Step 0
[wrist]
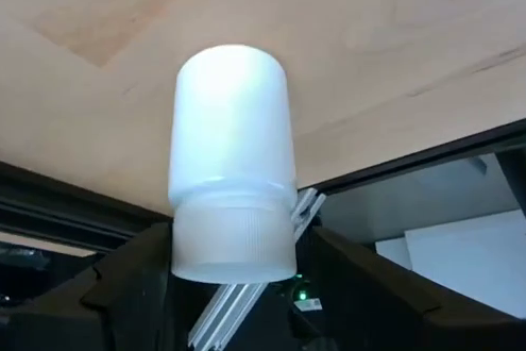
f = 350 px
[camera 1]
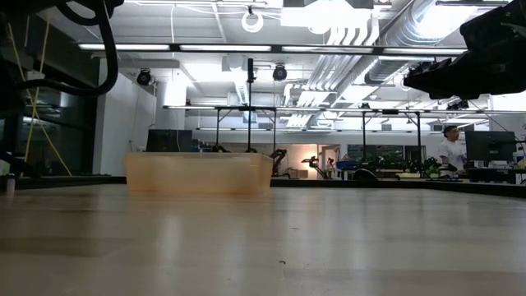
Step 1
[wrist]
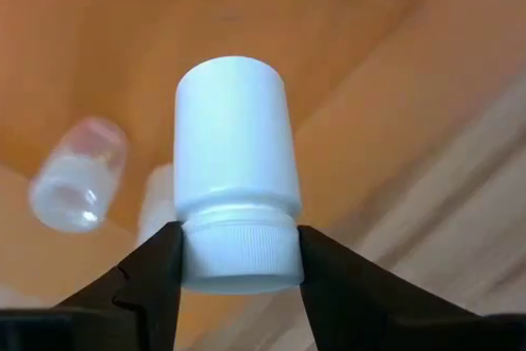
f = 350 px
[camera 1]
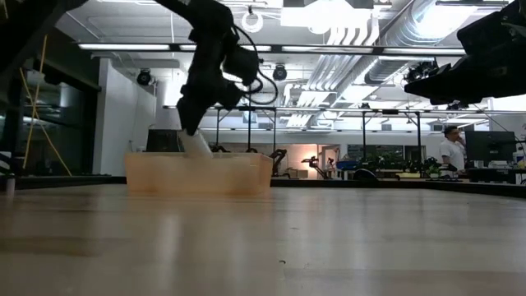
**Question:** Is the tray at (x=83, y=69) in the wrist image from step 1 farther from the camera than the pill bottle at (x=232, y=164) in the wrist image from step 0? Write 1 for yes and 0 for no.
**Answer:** 1

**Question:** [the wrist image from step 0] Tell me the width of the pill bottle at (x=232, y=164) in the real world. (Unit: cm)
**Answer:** 3.9

